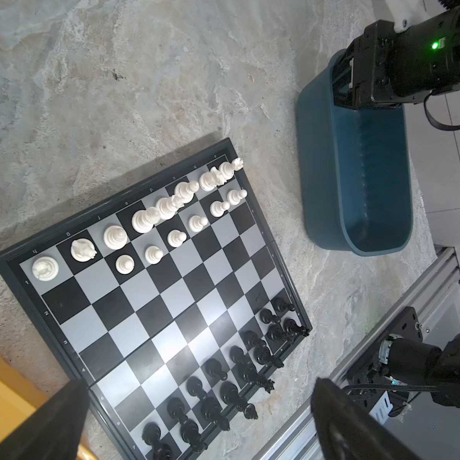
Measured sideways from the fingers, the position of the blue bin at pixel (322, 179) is 16.5 cm to the right.
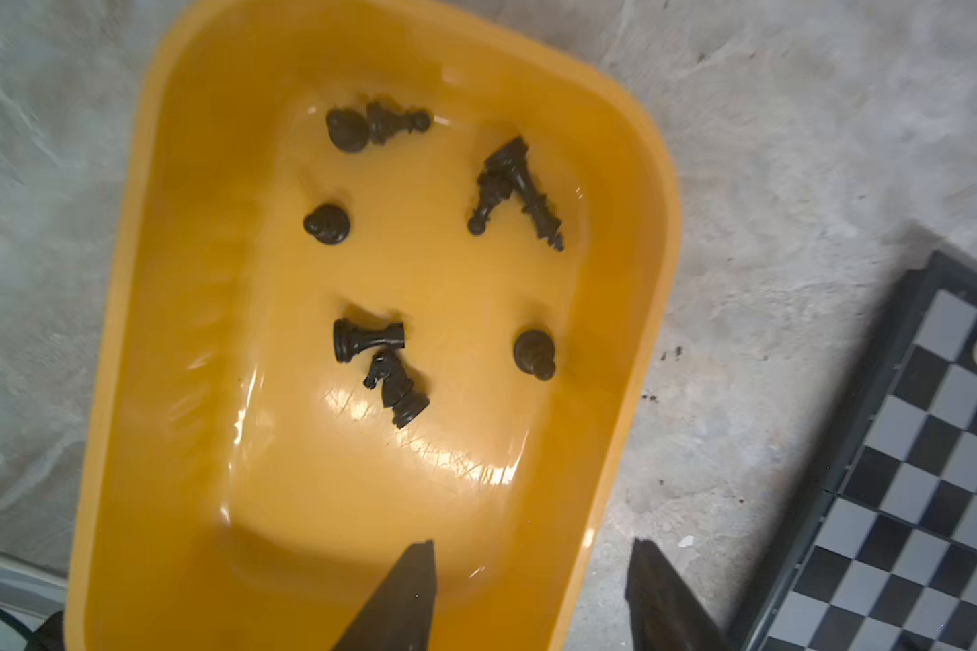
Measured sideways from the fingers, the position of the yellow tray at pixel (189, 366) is 12.8 cm to the left.
